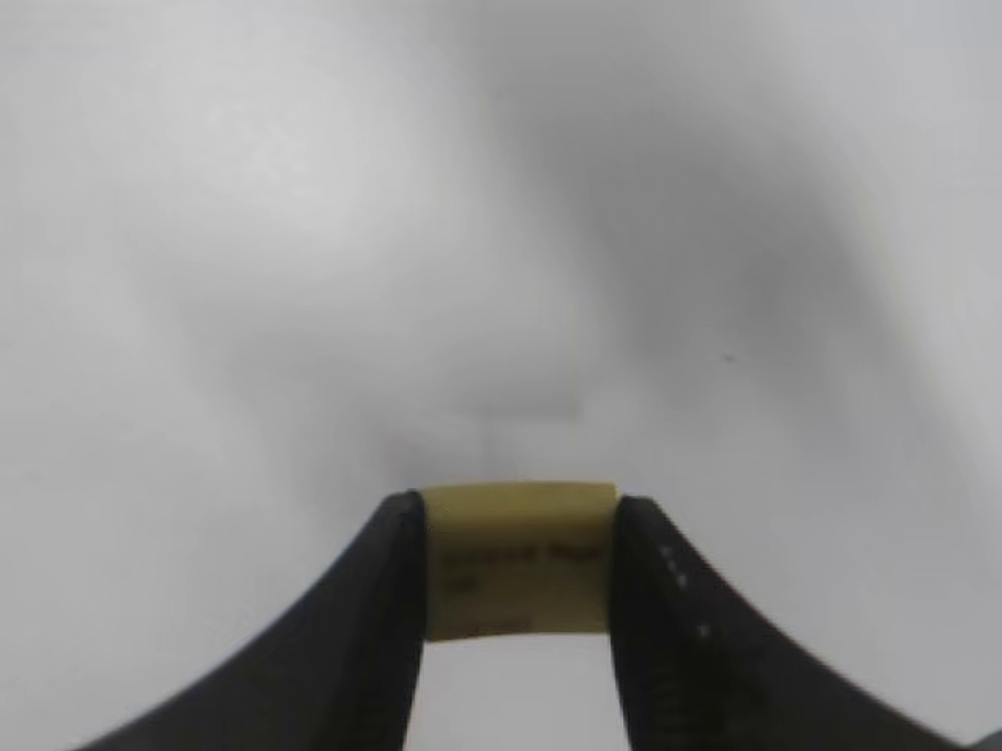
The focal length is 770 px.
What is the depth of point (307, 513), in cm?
16.9
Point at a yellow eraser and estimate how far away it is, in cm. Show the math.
Pixel: (520, 551)
Opposite edges: (520, 482), (523, 632)
Size in pixels = sqrt((523 - 520)**2 + (632 - 482)**2) = 150 px
Real size ~ 2.3 cm
Distance = focal length * real size / size in pixels = 770 * 2.3 / 150 = 11.8 cm
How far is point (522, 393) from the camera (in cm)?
16.4
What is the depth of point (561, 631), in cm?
12.2
